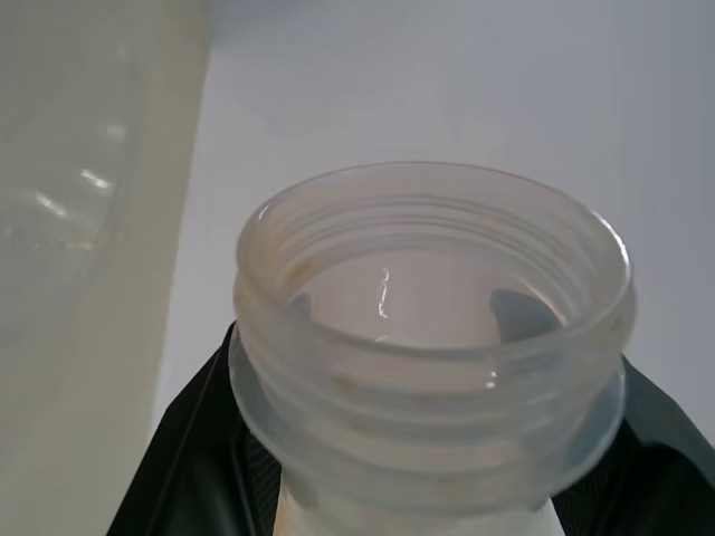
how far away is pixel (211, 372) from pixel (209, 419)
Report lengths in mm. Around 12 millimeters, point to point.
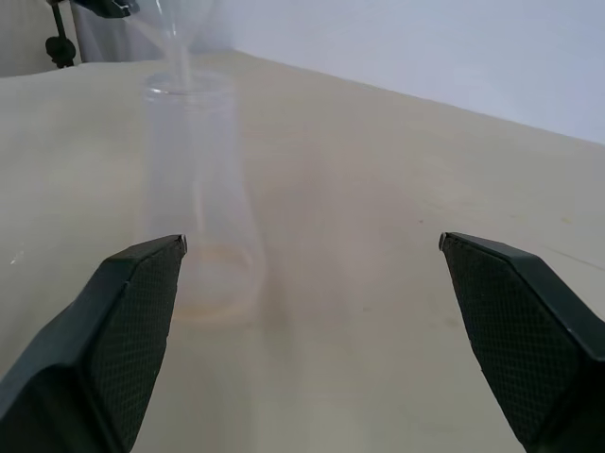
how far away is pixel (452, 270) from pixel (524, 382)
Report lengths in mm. Around 36 millimeters, point to point.
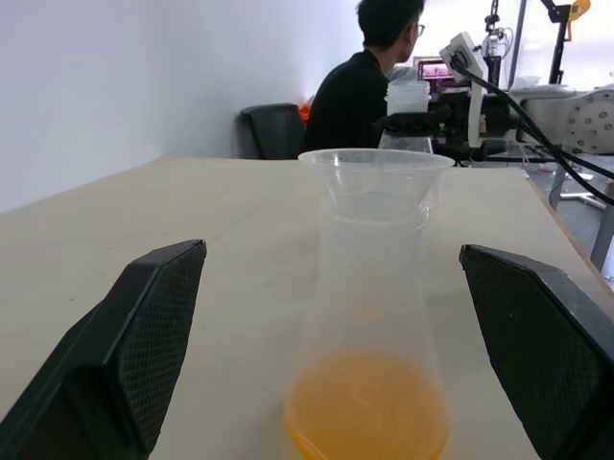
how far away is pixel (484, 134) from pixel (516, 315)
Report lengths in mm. Around 346 millimeters, point to point.
